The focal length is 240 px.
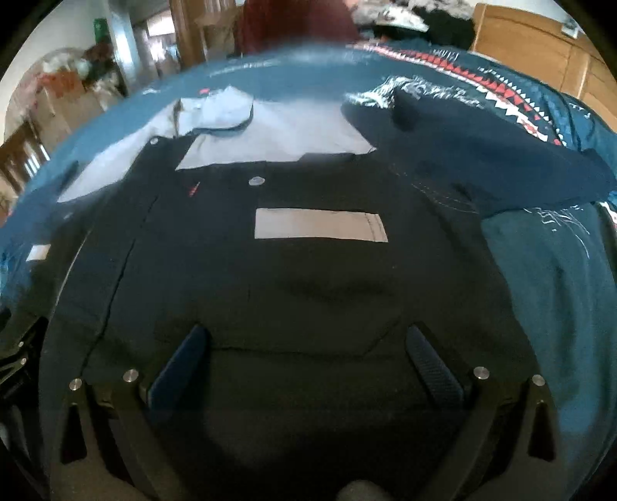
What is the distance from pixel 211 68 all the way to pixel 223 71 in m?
0.178

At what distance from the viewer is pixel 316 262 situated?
0.421ft

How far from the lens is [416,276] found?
0.397 ft

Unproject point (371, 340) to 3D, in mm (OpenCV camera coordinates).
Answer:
(29, 39, 103)

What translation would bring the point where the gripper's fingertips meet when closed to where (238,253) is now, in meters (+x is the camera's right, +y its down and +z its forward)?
(-0.041, -0.038, 0.005)

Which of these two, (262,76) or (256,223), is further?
(262,76)

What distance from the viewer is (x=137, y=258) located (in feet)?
0.443

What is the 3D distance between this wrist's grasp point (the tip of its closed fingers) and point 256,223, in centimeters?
6.8

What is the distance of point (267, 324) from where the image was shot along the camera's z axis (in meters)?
0.110

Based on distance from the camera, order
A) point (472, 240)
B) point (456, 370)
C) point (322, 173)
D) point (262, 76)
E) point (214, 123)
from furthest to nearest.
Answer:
point (262, 76) → point (214, 123) → point (322, 173) → point (472, 240) → point (456, 370)

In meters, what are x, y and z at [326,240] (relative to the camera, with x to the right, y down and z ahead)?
(0.010, -0.009, 0.137)

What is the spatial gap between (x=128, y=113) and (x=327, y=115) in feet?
1.774

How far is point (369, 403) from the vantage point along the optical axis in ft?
0.275

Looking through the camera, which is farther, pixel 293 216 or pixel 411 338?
pixel 293 216

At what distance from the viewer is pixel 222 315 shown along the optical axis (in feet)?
0.369

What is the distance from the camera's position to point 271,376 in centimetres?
9.3

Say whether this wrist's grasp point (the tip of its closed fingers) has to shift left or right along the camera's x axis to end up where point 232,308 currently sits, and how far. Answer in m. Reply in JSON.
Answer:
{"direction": "left", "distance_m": 0.039}

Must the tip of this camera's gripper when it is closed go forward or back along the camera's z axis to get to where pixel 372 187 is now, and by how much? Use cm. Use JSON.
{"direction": "forward", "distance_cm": 3.6}

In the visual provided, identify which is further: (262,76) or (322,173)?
(262,76)

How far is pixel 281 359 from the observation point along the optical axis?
99 millimetres

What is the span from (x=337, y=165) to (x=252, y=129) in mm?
122

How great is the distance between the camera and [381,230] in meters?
0.141

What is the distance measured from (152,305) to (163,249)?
1.65 inches

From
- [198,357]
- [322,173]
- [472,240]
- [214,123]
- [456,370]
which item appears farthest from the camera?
[214,123]

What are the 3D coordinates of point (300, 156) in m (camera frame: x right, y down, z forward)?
(-0.007, -0.090, 0.202)

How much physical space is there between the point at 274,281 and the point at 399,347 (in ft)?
0.232

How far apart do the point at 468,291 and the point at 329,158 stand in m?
0.150
